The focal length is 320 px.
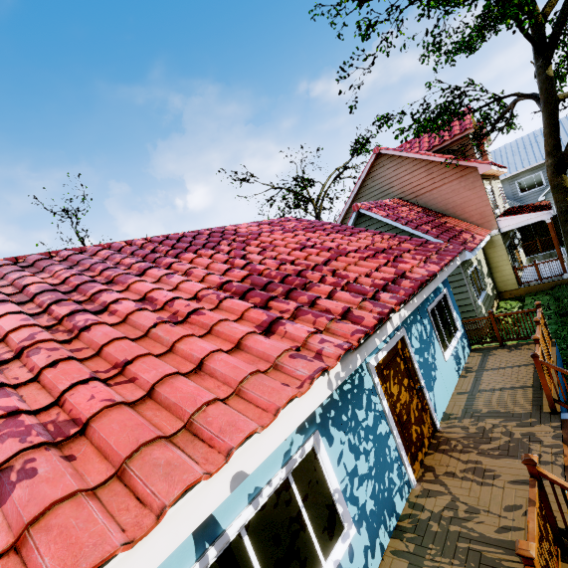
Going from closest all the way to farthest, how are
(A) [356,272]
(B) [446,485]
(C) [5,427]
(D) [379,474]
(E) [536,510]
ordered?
(C) [5,427]
(E) [536,510]
(D) [379,474]
(B) [446,485]
(A) [356,272]

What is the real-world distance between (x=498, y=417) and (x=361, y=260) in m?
4.18

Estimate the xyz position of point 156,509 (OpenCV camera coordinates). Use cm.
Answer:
(-77, 137, 190)

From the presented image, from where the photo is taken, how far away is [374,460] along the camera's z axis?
4.65 meters

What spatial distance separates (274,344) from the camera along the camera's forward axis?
3598 mm

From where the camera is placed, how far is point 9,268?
18.0ft

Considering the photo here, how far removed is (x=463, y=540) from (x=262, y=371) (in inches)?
143

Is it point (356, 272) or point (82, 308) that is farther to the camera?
point (356, 272)

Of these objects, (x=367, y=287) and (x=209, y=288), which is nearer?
(x=209, y=288)

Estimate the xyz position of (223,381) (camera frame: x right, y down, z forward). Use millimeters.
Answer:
(-589, 948, 3067)

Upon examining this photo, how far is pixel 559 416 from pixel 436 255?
411 centimetres

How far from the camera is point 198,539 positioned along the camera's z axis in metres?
2.62

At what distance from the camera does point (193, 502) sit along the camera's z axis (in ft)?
6.79

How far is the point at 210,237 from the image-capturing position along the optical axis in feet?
27.9

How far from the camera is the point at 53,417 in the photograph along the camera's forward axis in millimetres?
2577

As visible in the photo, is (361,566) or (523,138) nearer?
(361,566)

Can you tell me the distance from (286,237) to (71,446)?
7240 mm

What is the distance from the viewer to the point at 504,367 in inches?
308

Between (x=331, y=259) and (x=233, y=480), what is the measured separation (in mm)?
5635

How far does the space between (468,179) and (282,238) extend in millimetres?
11718

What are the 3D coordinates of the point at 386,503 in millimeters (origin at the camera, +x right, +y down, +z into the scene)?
(1509, 3243, 4592)

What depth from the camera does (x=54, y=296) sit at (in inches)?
173

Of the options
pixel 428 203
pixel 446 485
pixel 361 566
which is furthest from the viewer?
pixel 428 203
